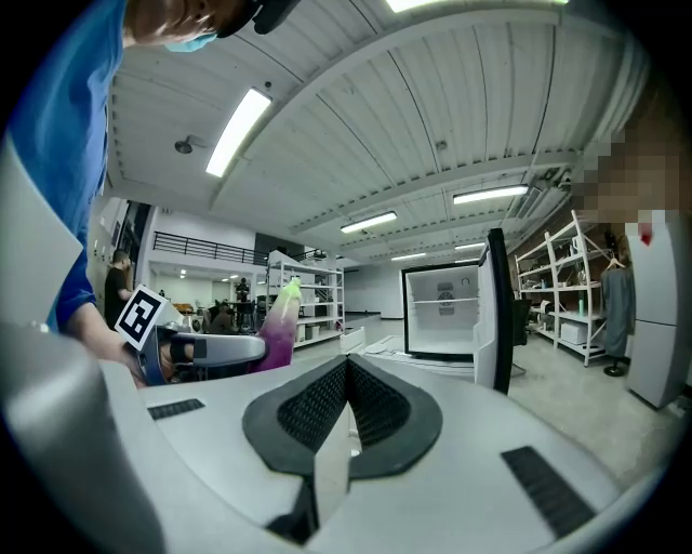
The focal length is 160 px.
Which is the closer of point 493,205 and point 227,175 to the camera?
point 227,175

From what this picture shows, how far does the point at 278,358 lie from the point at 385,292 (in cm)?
578.4

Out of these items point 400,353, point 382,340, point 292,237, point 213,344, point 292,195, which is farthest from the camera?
point 292,237

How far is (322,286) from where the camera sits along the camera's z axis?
161.85 inches

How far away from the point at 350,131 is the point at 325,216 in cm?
194.7

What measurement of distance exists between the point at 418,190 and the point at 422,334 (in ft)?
7.408

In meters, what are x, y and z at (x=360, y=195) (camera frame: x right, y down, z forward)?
(0.209, -1.449, 2.749)

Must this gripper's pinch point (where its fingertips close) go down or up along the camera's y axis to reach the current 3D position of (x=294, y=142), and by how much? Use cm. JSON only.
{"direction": "up", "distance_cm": 163.5}

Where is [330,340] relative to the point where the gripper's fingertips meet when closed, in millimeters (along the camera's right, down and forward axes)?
(-480, 1627, 4007)

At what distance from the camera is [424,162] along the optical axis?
1.912 metres

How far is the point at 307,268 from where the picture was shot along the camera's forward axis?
3.672 metres

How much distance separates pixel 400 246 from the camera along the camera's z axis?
5.145 m

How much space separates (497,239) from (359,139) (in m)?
2.002

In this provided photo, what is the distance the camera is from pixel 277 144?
5.082 ft

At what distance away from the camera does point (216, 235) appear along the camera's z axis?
178.53 inches

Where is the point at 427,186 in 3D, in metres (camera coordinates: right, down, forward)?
(1.200, -1.368, 2.177)

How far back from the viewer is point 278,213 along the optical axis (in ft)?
10.538

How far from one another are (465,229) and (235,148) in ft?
16.434

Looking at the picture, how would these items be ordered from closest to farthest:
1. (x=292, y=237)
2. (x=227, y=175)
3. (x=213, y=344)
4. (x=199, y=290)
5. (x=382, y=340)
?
1. (x=213, y=344)
2. (x=382, y=340)
3. (x=227, y=175)
4. (x=292, y=237)
5. (x=199, y=290)

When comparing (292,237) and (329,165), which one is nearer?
(329,165)

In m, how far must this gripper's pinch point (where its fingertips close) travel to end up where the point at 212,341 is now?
0.128

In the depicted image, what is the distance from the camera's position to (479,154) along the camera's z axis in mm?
1550

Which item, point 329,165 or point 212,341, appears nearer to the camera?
point 212,341

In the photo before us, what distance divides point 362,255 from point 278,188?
11.981 feet

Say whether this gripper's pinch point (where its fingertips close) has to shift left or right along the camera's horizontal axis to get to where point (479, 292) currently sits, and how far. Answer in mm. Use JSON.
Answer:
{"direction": "right", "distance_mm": 651}

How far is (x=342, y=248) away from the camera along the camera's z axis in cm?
527.5

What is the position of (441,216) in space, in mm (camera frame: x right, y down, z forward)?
(2186, -1399, 3439)
